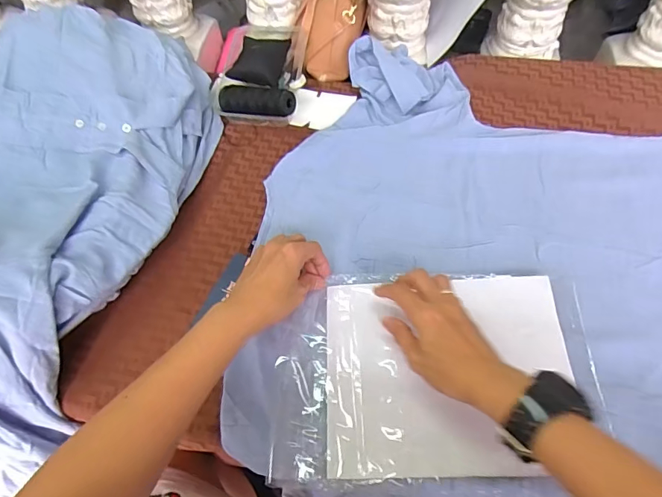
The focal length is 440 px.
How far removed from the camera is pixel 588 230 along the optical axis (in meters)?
0.54

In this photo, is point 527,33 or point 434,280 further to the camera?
point 527,33

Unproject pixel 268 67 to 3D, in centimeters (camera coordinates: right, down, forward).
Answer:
(-9.5, -27.5, 67.6)

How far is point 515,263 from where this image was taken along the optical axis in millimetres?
531

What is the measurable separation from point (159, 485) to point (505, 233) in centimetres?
52.9

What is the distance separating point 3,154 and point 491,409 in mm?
615

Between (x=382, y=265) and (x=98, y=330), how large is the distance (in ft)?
1.10

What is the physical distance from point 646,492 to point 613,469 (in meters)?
0.02

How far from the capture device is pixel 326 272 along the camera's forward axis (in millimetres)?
527

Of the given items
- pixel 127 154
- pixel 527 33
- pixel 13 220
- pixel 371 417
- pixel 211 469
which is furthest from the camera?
pixel 527 33

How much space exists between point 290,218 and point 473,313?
0.826ft

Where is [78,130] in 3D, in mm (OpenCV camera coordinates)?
(-320, -150, 564)

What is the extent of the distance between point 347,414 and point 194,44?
0.70m

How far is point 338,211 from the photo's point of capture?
0.58m

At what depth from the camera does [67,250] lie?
472mm

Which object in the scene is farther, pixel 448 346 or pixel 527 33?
pixel 527 33

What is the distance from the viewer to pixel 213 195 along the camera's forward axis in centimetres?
61.1

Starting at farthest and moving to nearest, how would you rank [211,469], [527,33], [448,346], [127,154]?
[527,33] > [211,469] > [127,154] > [448,346]

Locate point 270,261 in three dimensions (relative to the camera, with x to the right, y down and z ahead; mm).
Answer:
(-61, 13, 448)

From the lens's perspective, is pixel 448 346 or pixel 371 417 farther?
pixel 371 417

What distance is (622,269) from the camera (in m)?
0.52

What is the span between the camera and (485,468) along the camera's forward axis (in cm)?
41.5

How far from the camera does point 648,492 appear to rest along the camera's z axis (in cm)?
26.4
